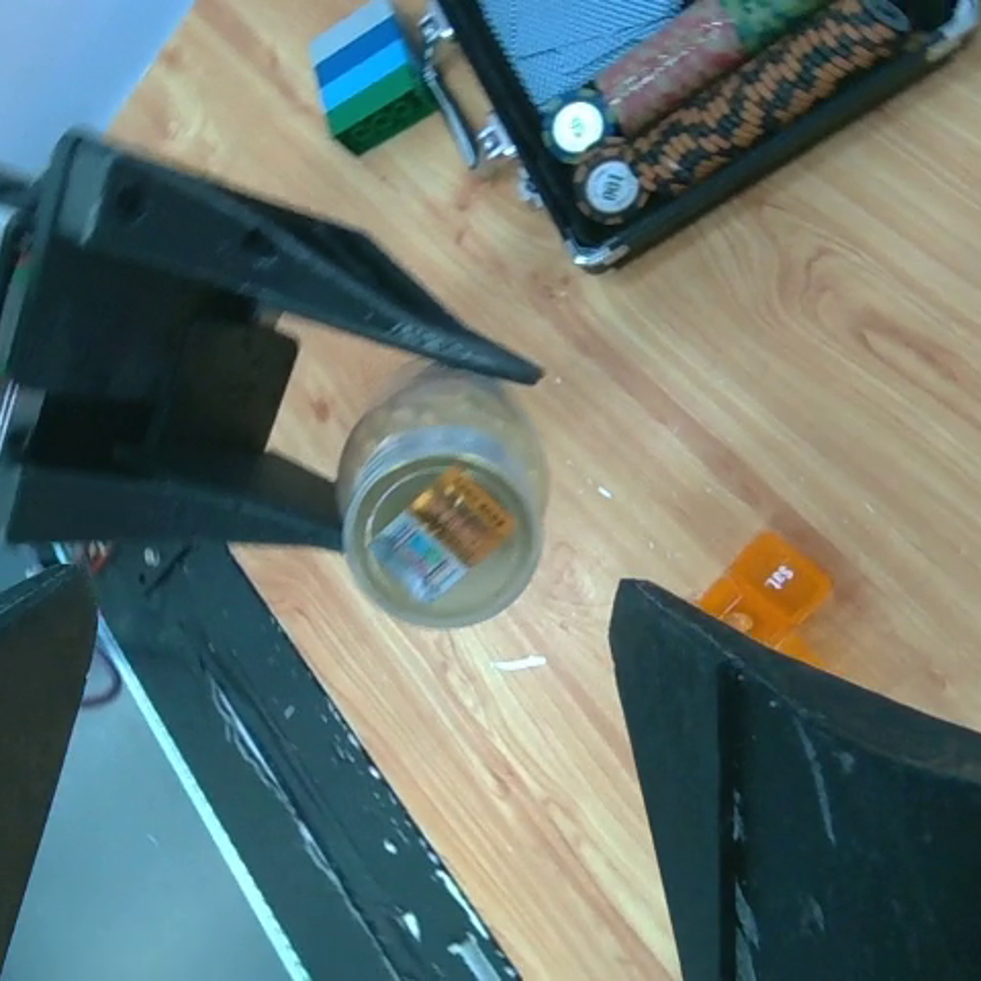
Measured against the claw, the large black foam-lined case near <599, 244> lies right.
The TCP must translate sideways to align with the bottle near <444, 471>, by 0.018 metres to the right.
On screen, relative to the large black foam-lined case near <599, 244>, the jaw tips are lower.
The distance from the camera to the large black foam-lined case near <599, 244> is 0.462 metres.
